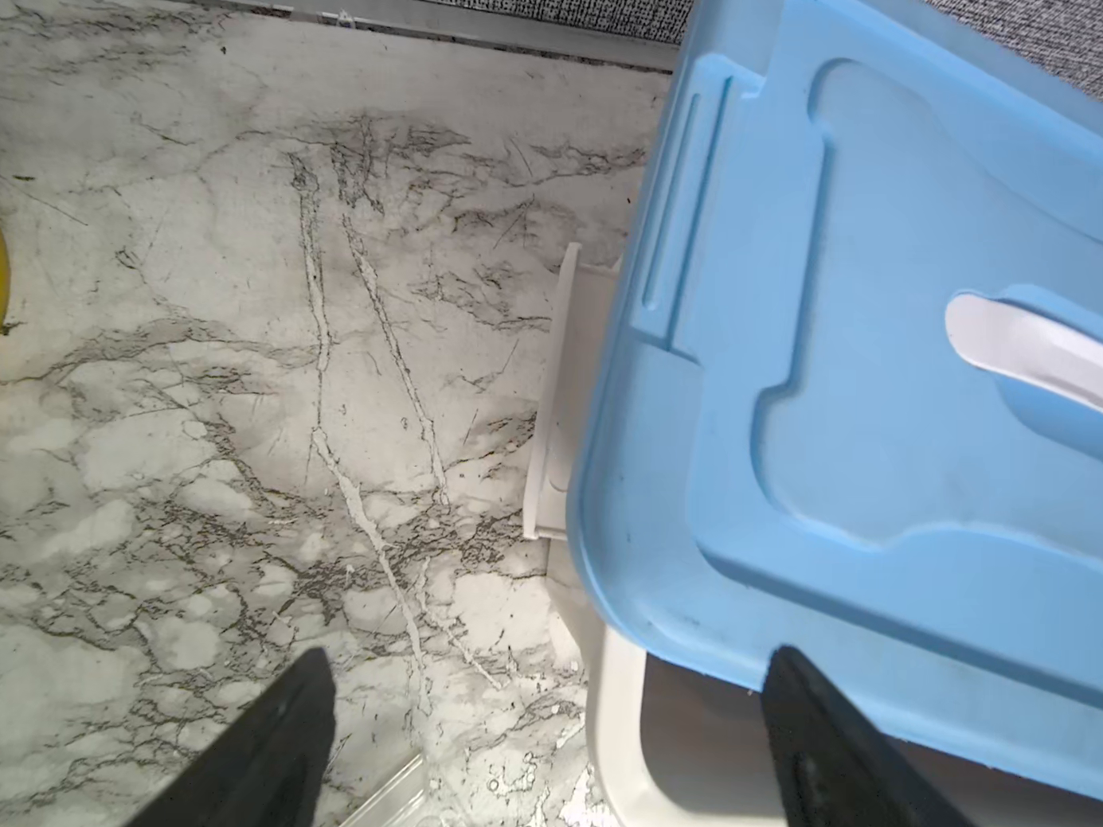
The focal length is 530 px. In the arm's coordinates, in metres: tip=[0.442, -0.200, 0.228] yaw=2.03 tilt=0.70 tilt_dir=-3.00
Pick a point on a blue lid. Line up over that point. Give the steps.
Blue lid: at (960, 258)
Where the gripper would land: (443, 548)
Error right in the picture ≈ 0.163 m
Error up in the picture ≈ 0.104 m
Picture right, in the arm's axes = (cos(yaw), sin(yaw)) = (cos(2.03), sin(2.03)) = (-0.443, 0.896)
Picture up, in the arm's axes = (-sin(yaw), cos(yaw)) = (-0.896, -0.443)
Move = error right * picture right + error up * picture up = 0.163 * (-0.443, 0.896) + 0.104 * (-0.896, -0.443) = (-0.165, 0.100) m
Goal = tip + move = (0.442, -0.200) + (-0.165, 0.100) = (0.277, -0.100) m
Length of the move = sqrt((-0.165)^2 + 0.100^2) = 0.193 m
Lined up before moving (within 0.02 m)? 0.193 >= 0.02, so no
